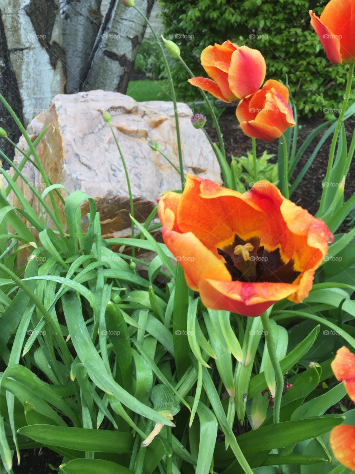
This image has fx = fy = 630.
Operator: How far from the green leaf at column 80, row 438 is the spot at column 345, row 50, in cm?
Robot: Roughly 38.0 cm.
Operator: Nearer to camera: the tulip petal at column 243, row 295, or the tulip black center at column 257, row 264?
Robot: The tulip petal.
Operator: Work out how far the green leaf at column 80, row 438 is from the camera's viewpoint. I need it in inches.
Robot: Roughly 18.1 in.
